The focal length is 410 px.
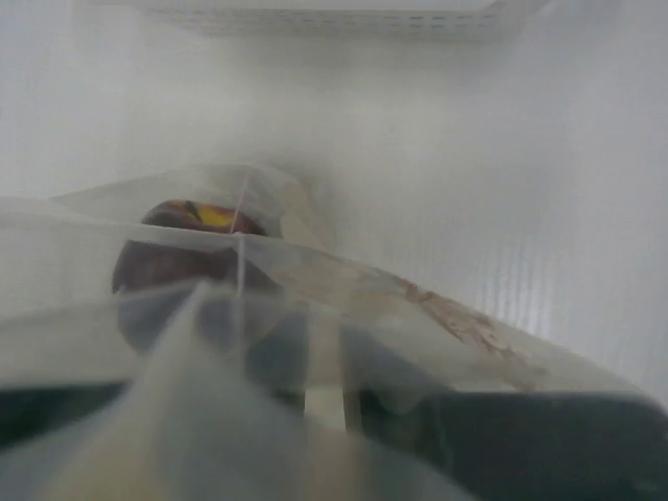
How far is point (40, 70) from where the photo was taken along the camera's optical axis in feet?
0.870

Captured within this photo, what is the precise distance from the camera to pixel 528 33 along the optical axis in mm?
215

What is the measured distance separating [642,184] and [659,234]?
0.087 ft

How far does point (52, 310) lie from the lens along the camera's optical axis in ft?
0.788

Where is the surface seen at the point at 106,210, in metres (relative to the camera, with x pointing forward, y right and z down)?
(0.251, -0.140, -0.027)

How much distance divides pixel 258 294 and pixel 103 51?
18.8cm

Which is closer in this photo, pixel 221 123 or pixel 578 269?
pixel 578 269

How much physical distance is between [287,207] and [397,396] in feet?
0.570

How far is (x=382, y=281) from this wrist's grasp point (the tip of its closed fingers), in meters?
0.085

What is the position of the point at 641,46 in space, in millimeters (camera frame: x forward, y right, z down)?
(206, 157, -106)

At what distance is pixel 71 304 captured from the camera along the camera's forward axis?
0.789ft

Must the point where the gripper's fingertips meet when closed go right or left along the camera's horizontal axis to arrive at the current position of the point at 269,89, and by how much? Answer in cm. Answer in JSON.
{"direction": "left", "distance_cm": 3.4}

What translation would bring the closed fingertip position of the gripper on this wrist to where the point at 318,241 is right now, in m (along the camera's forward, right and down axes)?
(0.082, -0.005, -0.027)

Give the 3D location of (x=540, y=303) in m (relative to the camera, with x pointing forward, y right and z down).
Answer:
(0.212, 0.108, 0.026)

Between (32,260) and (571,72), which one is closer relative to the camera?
(571,72)

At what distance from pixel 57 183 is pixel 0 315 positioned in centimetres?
8.7

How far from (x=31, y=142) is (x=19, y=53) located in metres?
0.060

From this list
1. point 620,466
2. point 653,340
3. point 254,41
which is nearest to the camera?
point 620,466

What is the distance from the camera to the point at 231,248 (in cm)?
22.2

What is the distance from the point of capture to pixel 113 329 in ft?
0.775

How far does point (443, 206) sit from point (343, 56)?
0.102m

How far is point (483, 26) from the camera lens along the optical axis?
20.6cm

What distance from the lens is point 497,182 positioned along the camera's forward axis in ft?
0.711

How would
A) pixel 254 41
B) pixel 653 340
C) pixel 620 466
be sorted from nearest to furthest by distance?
pixel 620 466, pixel 653 340, pixel 254 41

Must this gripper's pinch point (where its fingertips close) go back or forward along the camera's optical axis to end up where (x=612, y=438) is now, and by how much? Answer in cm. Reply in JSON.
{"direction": "back", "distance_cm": 11.7}

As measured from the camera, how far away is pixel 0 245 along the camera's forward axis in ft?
0.810
